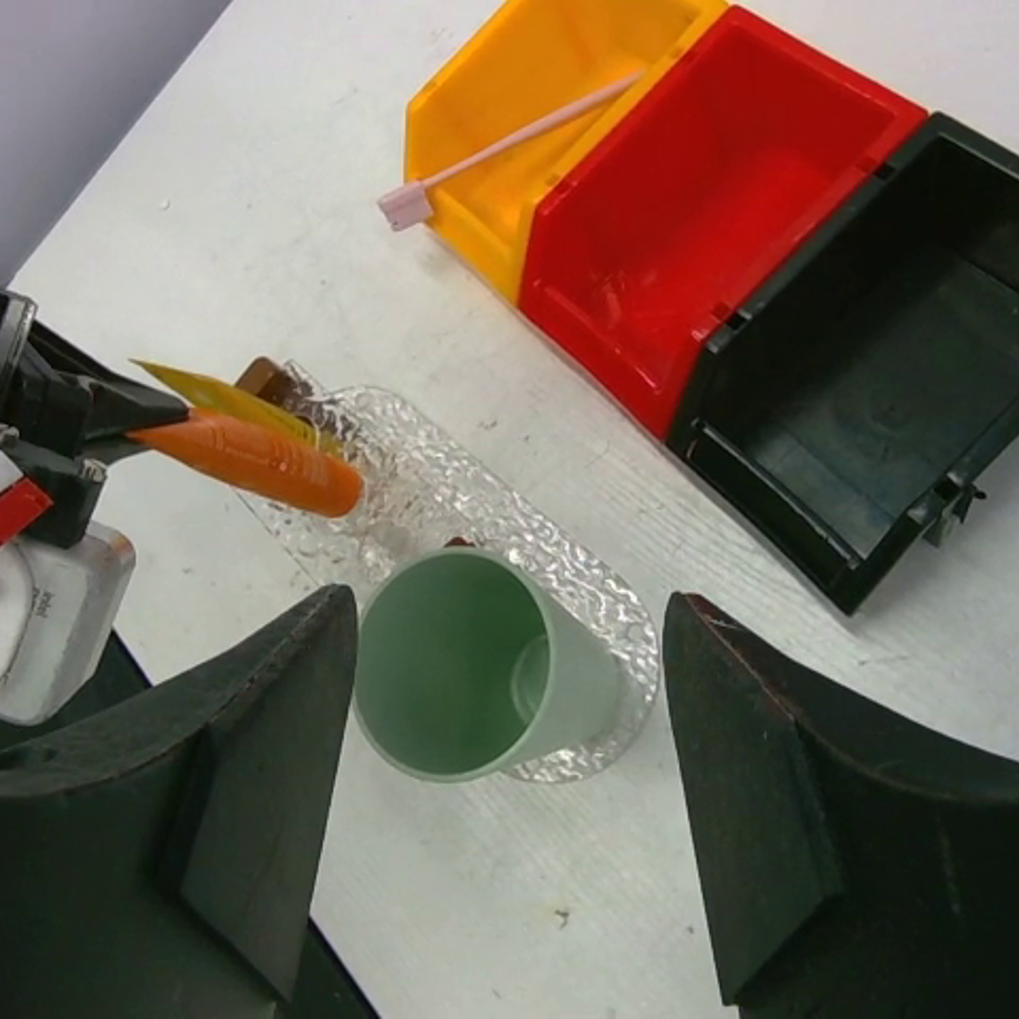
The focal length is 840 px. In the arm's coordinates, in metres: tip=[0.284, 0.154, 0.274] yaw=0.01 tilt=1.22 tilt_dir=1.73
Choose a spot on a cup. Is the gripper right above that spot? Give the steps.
Cup: pixel (453, 680)
Where the gripper would land: (732, 720)
Gap right in the picture ≈ -0.116 m
Gap up in the picture ≈ 0.017 m
Picture right, in the arm's axes = (cos(yaw), sin(yaw)) = (cos(0.01), sin(0.01)) = (1.000, 0.010)
Picture up, in the arm's axes = (-sin(yaw), cos(yaw)) = (-0.010, 1.000)
Move = gap right * picture right + gap up * picture up = -0.116 * (1.000, 0.010) + 0.017 * (-0.010, 1.000) = (-0.116, 0.016) m
Target = tip + move = (0.284, 0.154) + (-0.116, 0.016) = (0.168, 0.170) m
Distance to move = sqrt((-0.116)^2 + 0.016^2) = 0.117 m
Lined up (within 0.02 m)? 0.117 >= 0.02, so no
